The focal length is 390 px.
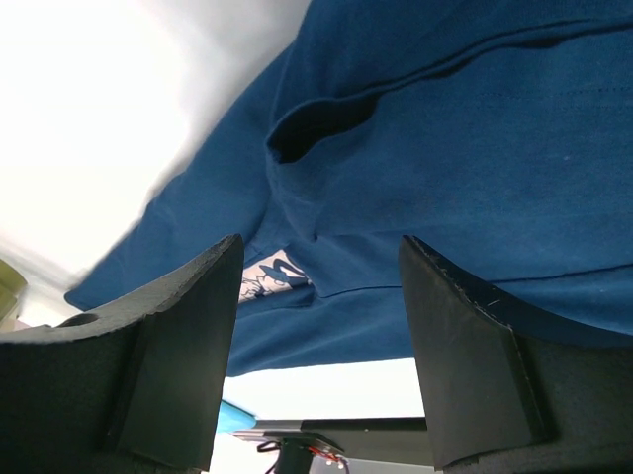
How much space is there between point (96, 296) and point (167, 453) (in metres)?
0.356

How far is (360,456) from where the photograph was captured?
1.519 ft

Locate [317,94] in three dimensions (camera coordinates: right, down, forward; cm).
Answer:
(0.0, -5.6, 15.2)

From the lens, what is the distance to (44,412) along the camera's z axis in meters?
0.050

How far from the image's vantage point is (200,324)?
102 millimetres

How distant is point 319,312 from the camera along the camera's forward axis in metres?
0.267

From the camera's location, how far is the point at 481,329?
0.076 m

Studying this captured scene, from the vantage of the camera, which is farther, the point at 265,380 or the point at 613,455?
the point at 265,380

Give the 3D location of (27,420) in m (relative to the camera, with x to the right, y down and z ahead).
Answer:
(-0.036, 0.023, 0.048)

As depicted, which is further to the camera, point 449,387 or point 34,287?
point 34,287

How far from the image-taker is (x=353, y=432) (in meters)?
0.412

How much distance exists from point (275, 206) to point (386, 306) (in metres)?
0.095

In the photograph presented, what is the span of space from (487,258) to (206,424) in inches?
5.58

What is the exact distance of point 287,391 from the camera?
0.401 metres

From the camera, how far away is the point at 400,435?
382 millimetres

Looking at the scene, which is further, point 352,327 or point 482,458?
point 352,327

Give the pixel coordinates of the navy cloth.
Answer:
(465, 127)

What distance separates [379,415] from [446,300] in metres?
0.322
